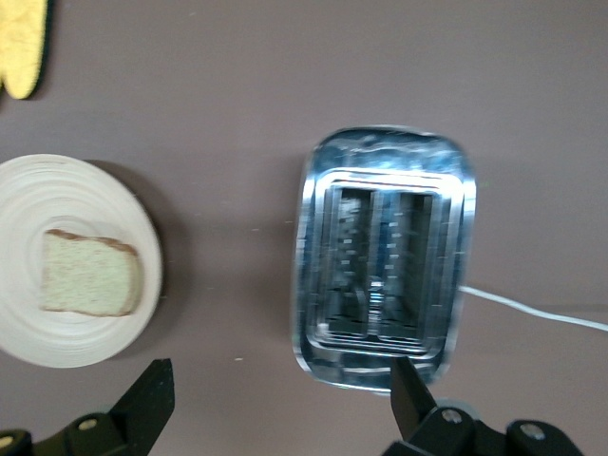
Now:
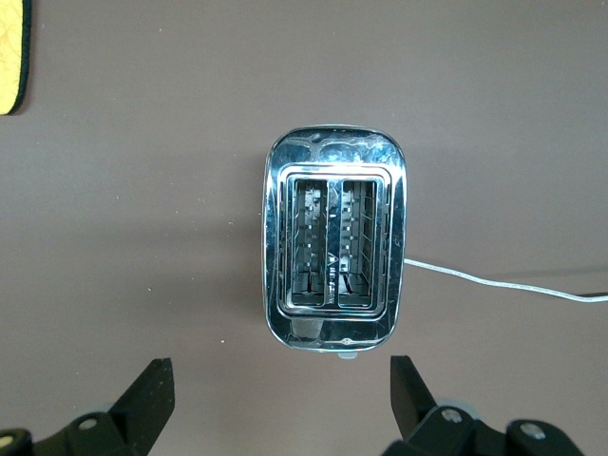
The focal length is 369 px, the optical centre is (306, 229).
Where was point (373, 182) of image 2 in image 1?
[429, 196]
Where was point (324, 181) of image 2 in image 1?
[371, 191]
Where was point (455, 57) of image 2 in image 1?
[521, 56]
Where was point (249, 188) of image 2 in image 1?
[278, 192]
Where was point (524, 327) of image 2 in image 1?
[582, 367]
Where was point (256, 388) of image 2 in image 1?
[273, 412]
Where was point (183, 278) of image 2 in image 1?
[200, 287]
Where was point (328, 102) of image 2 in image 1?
[372, 101]
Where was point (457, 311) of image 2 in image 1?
[504, 343]
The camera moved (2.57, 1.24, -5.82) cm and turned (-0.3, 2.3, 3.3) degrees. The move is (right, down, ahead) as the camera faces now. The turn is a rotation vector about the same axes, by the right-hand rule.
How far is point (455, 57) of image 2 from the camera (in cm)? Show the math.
Match in image 1: (521, 56)
Lens distortion: small
Without the rotation = (521, 56) rotated by (0.3, -2.3, -3.3) degrees = (492, 46)
Parallax in x = 492 - 455 = 37 px
Pixels from centre = 492 - 306 = 186 px
Depth = (focal length * move right - pixels from centre * move ahead) / parallax = (369 * 2.57 - 186 * (-5.82)) / 37 = (948.33 - (-1082.52)) / 37 = 2030.85 / 37 = 54.9 cm
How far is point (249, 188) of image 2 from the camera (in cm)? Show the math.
Match in image 1: (278, 192)
Lens distortion: small
Without the rotation = (278, 192) rotated by (0.3, -2.3, -3.3) degrees = (261, 192)
Parallax in x = 261 - 249 = 12 px
Pixels from centre = 261 - 306 = -45 px
Depth = (focal length * move right - pixels from centre * move ahead) / parallax = (369 * 2.57 - (-45) * (-5.82)) / 12 = (948.33 - 261.9) / 12 = 686.43 / 12 = 57.2 cm
